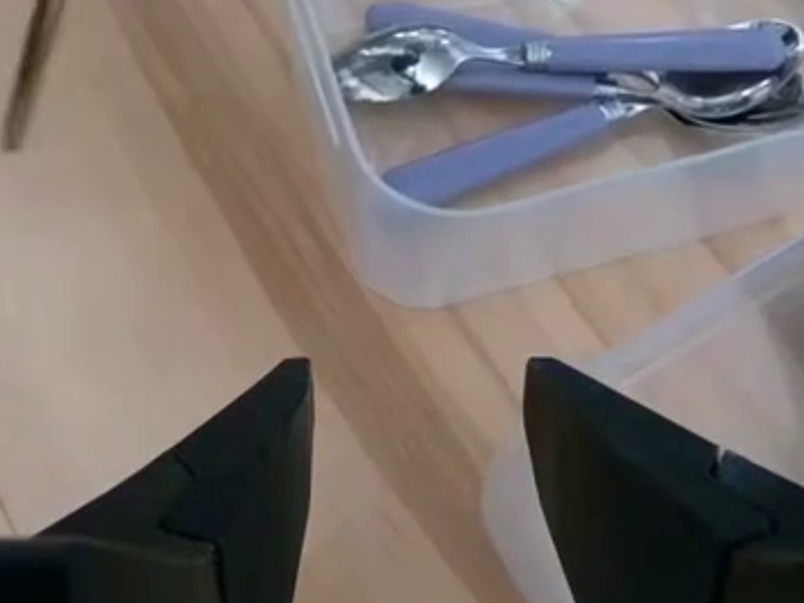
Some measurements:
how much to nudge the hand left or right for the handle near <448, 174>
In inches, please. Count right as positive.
0.8

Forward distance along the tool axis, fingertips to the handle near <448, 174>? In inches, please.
6.1

